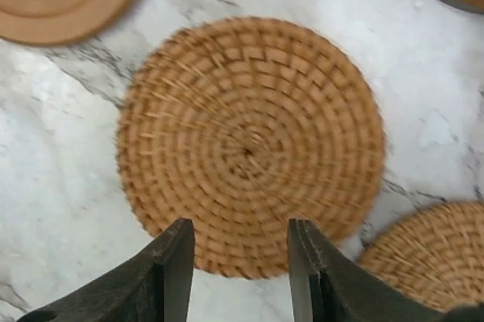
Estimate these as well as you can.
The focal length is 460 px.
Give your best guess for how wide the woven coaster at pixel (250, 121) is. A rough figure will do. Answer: Roughly 105 mm.
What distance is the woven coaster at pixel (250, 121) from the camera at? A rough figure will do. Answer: Roughly 180 mm.
